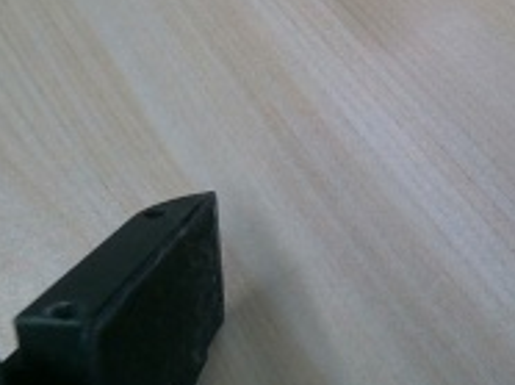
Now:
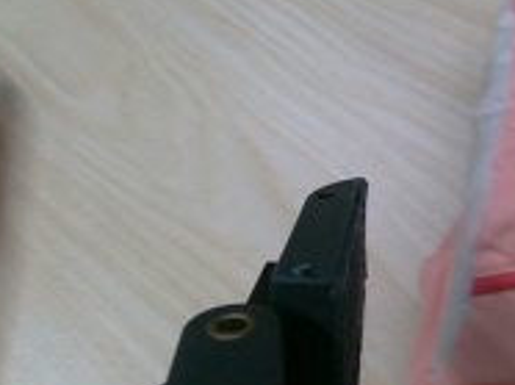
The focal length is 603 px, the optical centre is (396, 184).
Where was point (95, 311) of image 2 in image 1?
out of view
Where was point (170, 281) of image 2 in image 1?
out of view
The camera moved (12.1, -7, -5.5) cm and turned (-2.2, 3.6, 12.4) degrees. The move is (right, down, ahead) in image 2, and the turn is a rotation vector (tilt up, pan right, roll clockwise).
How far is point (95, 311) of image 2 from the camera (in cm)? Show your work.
In image 1: out of view, so can't triangulate
Estimated depth ≈ 18.1 cm
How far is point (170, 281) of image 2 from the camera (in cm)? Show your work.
In image 1: out of view, so can't triangulate
Estimated depth ≈ 18.5 cm
